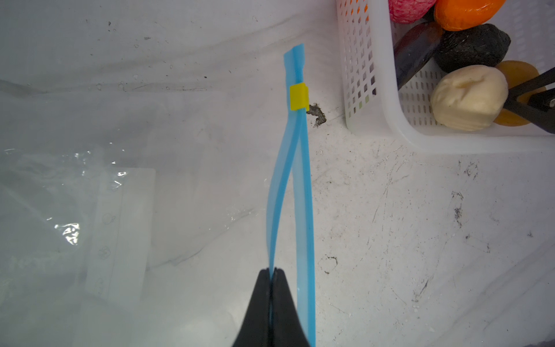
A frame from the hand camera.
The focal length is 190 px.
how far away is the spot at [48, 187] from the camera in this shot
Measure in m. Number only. 0.174
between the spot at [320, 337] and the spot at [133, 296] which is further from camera spot at [320, 337]
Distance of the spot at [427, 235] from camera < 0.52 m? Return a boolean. true
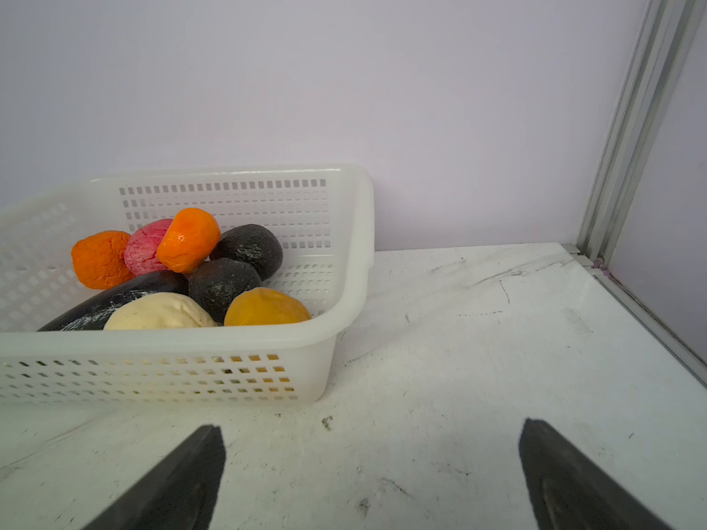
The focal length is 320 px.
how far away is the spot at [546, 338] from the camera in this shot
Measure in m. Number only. 0.272
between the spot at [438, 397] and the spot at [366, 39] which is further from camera spot at [366, 39]
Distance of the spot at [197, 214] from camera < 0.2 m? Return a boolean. false
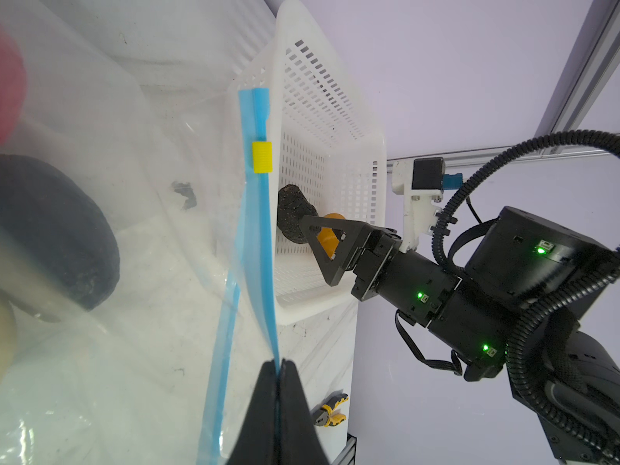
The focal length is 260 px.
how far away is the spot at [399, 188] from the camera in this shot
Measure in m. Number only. 0.280
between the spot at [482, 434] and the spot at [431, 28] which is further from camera spot at [482, 434]
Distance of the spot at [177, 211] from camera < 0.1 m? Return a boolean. false
